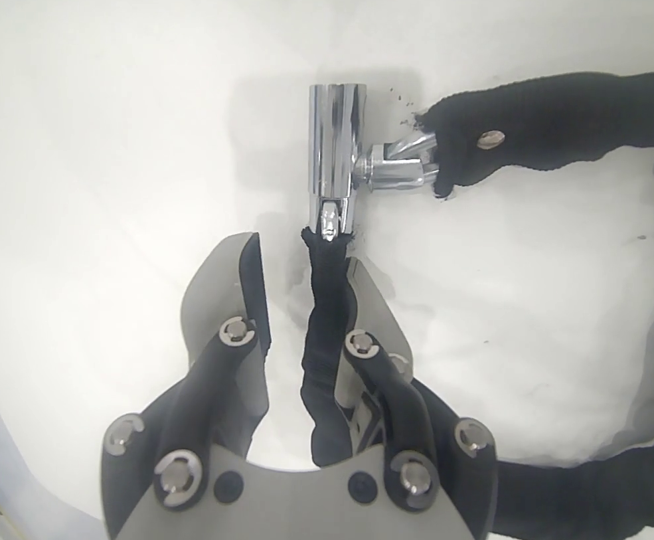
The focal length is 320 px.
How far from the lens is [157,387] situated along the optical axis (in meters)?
0.196

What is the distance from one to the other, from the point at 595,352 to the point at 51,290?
0.279 m

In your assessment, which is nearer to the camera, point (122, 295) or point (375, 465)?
point (375, 465)

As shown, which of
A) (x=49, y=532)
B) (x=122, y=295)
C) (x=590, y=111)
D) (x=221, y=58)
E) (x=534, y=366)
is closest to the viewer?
(x=590, y=111)

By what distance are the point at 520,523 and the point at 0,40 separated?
31.6 cm

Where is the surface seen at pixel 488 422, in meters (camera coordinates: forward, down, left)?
(0.156, 0.073, -0.077)

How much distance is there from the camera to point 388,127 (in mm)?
110

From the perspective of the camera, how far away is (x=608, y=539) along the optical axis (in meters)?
0.131

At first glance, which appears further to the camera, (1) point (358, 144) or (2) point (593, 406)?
(2) point (593, 406)

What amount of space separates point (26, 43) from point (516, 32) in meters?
0.188

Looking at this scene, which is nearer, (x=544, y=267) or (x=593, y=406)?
(x=544, y=267)

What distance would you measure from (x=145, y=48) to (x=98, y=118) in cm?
3.8

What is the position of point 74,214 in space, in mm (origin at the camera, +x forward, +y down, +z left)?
(149, -28, 129)

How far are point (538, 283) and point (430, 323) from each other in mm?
43

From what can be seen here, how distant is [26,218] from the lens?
155mm

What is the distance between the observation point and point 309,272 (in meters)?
0.140

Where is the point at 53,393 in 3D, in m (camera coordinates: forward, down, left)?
(0.225, 0.097, 0.214)

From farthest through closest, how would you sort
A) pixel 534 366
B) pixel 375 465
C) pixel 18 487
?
pixel 18 487 > pixel 534 366 > pixel 375 465

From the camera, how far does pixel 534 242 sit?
0.383 feet

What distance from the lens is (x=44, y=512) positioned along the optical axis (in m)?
1.964

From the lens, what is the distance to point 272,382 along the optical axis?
175 millimetres

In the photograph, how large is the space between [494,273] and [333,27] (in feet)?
0.340

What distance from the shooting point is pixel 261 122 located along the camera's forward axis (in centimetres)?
11.6
